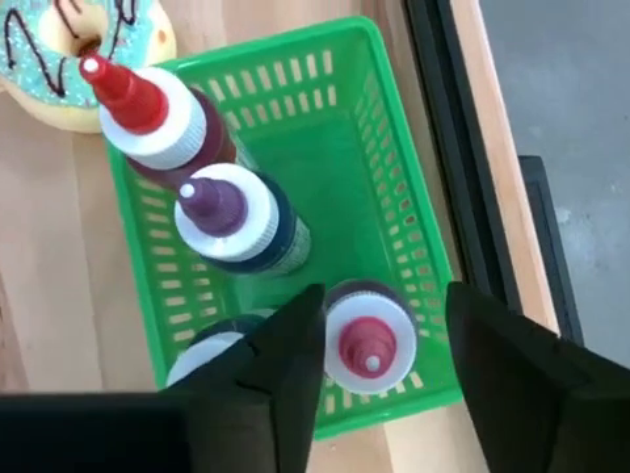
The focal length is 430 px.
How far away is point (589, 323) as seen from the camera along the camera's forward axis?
0.964 m

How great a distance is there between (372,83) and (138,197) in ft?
0.339

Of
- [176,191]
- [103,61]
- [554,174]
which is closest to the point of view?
[103,61]

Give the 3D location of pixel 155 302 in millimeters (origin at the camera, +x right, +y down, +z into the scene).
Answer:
(-58, 24, 162)

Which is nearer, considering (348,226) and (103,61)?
(103,61)

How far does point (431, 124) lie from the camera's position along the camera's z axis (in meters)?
0.215

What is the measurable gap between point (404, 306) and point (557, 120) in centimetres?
111.8

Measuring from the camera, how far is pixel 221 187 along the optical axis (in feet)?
0.365

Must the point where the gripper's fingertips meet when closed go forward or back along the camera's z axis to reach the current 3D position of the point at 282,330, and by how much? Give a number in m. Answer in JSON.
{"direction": "back", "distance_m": 0.029}

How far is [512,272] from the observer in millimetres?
190

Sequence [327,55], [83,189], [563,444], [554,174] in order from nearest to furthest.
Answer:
[563,444], [327,55], [83,189], [554,174]

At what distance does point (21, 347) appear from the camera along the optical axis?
0.722ft

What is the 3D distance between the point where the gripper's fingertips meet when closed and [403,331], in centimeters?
0.8

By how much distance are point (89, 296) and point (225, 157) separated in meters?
0.122

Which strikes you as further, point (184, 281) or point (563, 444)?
point (184, 281)

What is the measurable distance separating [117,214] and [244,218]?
5.27 inches

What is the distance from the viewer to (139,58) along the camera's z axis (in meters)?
0.201

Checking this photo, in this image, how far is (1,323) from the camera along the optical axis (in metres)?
0.222

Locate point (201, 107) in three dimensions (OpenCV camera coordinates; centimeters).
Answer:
(-3.4, -4.0, 13.3)

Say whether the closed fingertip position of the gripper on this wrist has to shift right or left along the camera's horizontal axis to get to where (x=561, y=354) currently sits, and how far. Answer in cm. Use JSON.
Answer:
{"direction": "right", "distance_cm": 1.9}

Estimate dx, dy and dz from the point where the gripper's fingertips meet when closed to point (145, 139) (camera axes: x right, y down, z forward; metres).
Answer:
(-0.067, -0.044, 0.014)

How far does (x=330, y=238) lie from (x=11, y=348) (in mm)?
164

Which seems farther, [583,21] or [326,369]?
[583,21]

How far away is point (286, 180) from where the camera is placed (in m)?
0.217

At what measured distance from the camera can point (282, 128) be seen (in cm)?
21.8

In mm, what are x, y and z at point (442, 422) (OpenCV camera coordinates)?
(62, 89, 200)

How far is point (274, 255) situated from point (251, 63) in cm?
8.5
